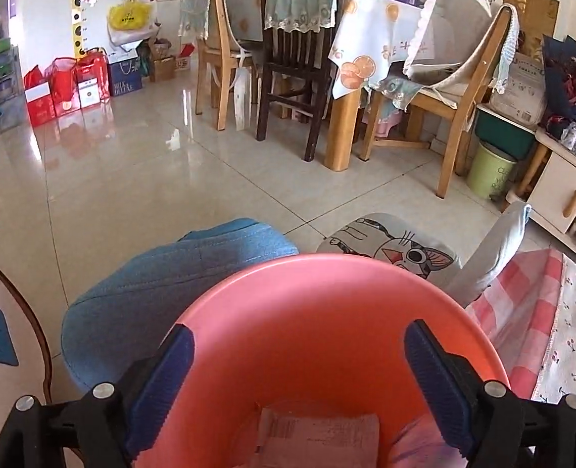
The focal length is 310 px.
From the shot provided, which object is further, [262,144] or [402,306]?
[262,144]

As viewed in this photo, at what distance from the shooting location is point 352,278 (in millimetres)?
217

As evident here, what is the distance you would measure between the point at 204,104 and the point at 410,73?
131.1 cm

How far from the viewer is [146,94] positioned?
7.425ft

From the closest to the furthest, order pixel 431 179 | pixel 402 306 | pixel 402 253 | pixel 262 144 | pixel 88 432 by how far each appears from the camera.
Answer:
pixel 88 432, pixel 402 306, pixel 402 253, pixel 431 179, pixel 262 144

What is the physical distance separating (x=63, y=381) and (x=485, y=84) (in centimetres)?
168.9

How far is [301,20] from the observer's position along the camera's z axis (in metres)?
0.966

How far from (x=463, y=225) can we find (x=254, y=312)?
1192 millimetres

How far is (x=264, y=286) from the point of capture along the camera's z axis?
0.206m

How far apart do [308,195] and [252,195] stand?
8.66 inches

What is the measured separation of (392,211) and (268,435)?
1062 mm

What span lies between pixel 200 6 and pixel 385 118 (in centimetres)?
110.3

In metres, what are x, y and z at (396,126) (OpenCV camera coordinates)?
(0.648, -0.653, 1.713)

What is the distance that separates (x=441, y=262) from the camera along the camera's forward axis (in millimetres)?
558

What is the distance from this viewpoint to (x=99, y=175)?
1.261m

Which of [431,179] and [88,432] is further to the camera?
[431,179]

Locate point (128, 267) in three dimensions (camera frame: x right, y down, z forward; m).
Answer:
(-0.132, 0.027, 0.231)

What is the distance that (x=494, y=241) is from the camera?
32.7 cm

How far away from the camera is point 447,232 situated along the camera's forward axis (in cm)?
109.3

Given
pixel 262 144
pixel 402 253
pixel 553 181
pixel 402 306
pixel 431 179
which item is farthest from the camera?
pixel 262 144

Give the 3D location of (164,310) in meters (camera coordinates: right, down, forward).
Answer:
(-0.100, 0.060, 0.230)

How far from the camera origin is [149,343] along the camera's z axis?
22.1cm

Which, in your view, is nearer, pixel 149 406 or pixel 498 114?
pixel 149 406
